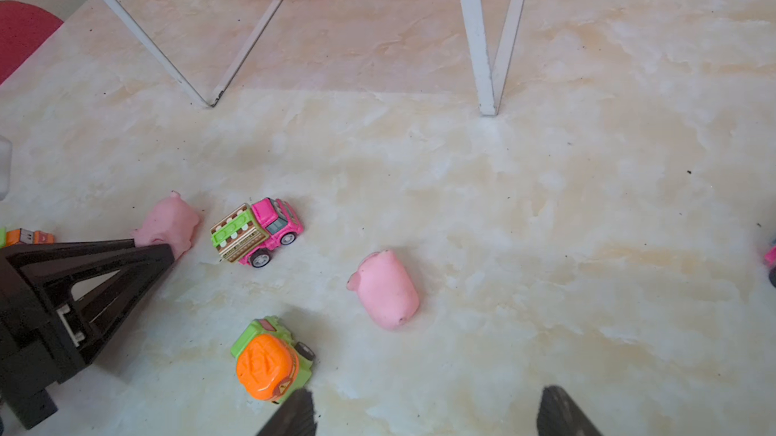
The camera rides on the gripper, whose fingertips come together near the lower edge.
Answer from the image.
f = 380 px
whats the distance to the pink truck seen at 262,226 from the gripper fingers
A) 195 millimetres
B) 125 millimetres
A
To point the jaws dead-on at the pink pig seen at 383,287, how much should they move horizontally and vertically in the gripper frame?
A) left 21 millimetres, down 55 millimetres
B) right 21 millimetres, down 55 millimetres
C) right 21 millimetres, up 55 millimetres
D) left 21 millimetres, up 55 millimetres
A
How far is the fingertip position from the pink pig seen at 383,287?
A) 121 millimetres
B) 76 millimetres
A
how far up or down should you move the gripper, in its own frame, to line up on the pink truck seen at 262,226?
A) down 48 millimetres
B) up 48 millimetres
A
